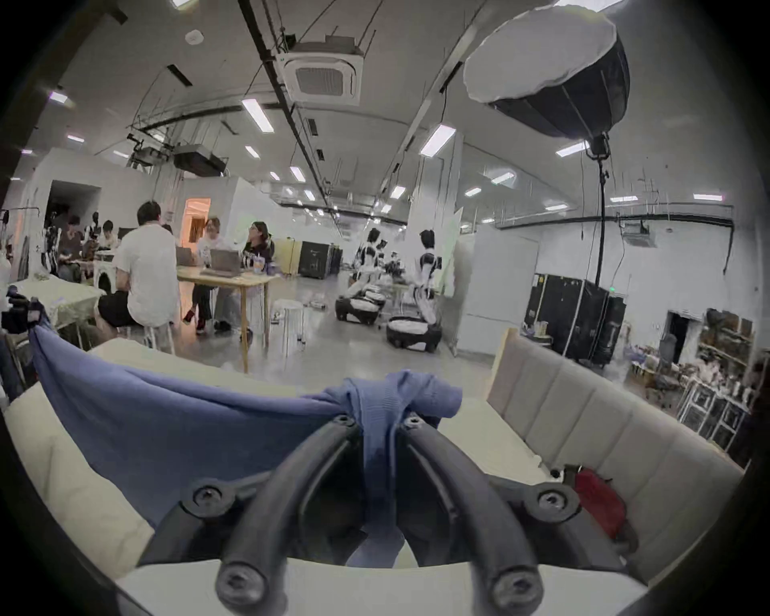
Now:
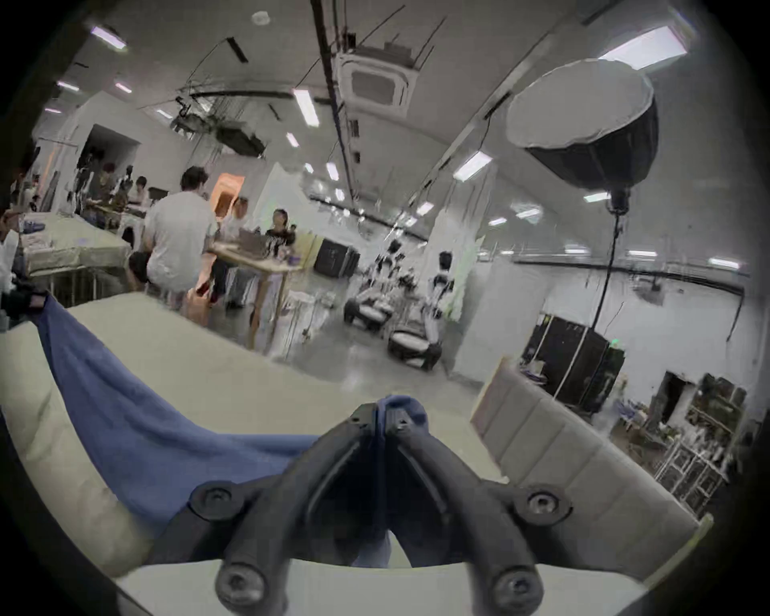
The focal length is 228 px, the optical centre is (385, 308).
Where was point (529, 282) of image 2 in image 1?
[517, 245]
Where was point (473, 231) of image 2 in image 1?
[450, 205]
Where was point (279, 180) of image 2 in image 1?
[246, 194]
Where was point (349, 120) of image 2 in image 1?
[305, 121]
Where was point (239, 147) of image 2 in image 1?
[200, 170]
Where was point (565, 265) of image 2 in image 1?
[550, 223]
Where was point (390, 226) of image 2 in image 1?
[367, 216]
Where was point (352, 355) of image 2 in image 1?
[352, 351]
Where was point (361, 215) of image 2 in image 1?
[335, 212]
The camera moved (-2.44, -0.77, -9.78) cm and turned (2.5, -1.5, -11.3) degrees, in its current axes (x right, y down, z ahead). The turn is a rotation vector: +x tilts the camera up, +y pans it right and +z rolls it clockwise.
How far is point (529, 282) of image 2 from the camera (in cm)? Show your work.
Same point in image 1: (517, 245)
Lens distortion: too large to triangulate
Estimated depth ~ 274.3 cm
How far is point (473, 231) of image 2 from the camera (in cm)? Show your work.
Same point in image 1: (450, 205)
Lens distortion: too large to triangulate
Estimated depth ~ 548.4 cm
